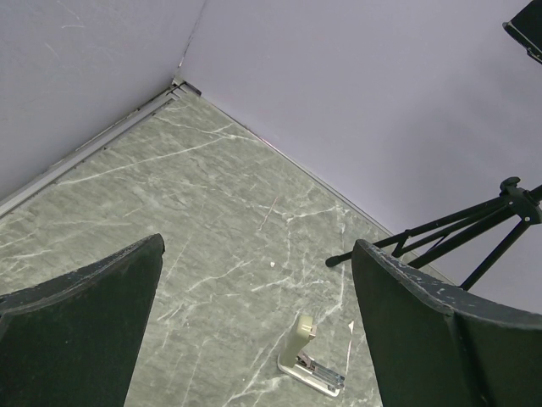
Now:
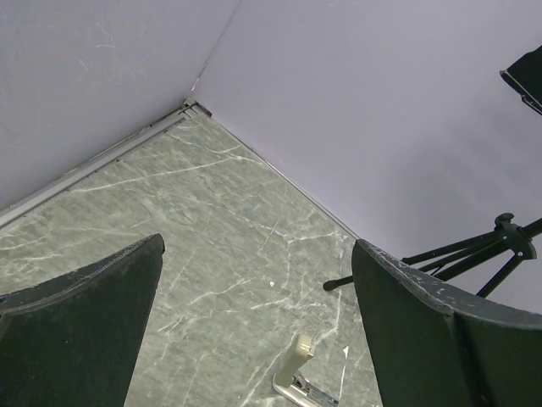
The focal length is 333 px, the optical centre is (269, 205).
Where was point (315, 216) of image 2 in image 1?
[314, 192]
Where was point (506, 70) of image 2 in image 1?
[509, 22]
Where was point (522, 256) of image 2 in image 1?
[529, 221]
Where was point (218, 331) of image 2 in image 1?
[220, 316]
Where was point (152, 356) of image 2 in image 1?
[152, 345]
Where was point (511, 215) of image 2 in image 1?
[518, 179]
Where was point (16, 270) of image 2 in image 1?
[6, 270]
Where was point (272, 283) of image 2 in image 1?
[272, 263]
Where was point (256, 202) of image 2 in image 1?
[252, 181]
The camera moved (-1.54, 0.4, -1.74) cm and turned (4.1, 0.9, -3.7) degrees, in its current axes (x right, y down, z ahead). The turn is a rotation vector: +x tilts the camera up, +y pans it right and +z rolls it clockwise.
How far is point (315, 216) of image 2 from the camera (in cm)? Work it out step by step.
Same point in image 1: (314, 192)
Lens distortion: small
Without the rotation = (314, 192) rotated by (-4.1, -0.9, 3.7) degrees = (309, 219)
Shift in x = 309 - 315 = -6 px, too small to triangulate
Estimated depth ≈ 76.5 cm
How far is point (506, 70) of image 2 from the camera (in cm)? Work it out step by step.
Same point in image 1: (509, 22)
Lens distortion: small
Without the rotation = (509, 22) rotated by (-4.1, -0.9, 3.7) degrees = (503, 68)
Shift in x = 503 - 506 = -3 px, too small to triangulate
Estimated depth ≈ 45.4 cm
